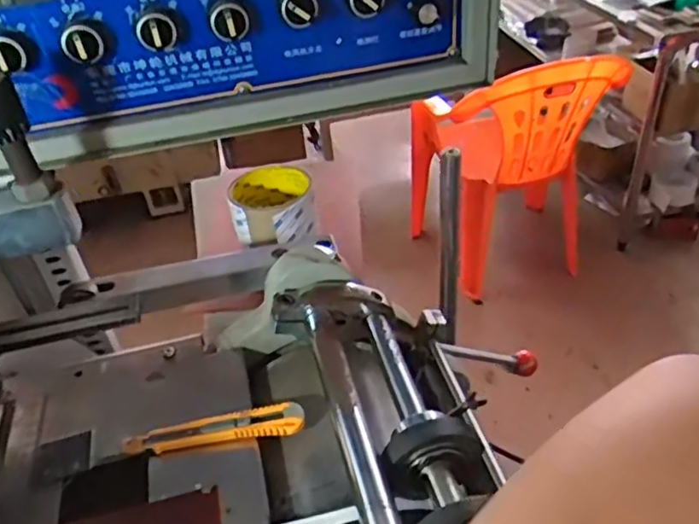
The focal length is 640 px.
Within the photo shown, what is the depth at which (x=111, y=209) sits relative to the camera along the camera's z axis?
8.154 feet

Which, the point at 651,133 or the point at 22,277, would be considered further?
the point at 651,133

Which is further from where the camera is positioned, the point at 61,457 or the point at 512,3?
the point at 512,3

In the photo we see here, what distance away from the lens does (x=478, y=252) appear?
1.934 metres

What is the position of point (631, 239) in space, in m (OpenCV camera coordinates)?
(0.941, -0.075, 2.120)

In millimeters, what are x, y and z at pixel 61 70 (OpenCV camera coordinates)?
(-218, -145, 490)

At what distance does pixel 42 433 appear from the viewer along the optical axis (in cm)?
49.5

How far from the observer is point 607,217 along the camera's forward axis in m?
2.173

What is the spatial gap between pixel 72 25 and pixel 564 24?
2468mm

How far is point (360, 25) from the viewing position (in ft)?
1.709

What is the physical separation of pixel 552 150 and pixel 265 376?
1.445 m

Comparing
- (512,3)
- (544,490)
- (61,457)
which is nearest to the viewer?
(544,490)

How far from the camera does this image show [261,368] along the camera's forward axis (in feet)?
1.767

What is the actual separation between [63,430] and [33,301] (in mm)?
151

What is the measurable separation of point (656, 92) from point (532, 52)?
33.32 inches

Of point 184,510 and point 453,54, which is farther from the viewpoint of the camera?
point 453,54

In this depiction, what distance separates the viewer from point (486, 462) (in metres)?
0.462

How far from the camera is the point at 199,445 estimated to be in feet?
1.533

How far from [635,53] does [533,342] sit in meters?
1.111

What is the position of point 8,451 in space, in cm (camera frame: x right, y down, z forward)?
(-25.4, 14.1, 48.4)

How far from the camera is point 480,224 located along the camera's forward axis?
1917mm

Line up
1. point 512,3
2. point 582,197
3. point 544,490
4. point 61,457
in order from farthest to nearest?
point 512,3 > point 582,197 > point 61,457 > point 544,490

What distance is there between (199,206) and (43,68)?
0.318 m
